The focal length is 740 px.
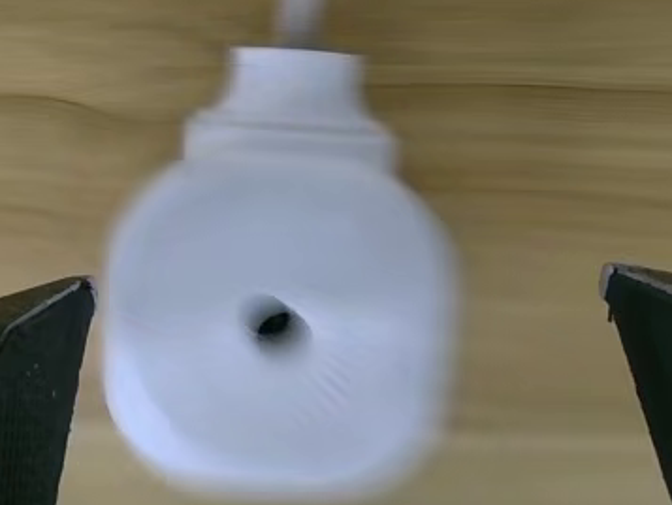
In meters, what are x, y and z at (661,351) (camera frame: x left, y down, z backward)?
(-0.039, 0.012, -0.091)

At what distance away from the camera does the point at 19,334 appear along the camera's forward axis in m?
0.07

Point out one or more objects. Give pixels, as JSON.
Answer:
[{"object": "white mosquito repellent heater", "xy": [275, 336]}]

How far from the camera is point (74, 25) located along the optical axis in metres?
0.15

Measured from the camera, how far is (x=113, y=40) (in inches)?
6.11

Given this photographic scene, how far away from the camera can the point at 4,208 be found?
0.16 m

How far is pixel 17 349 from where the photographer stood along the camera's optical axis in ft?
0.24

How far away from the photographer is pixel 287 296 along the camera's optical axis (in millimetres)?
139

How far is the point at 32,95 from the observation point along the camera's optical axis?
158mm

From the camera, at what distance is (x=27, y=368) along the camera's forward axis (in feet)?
0.25
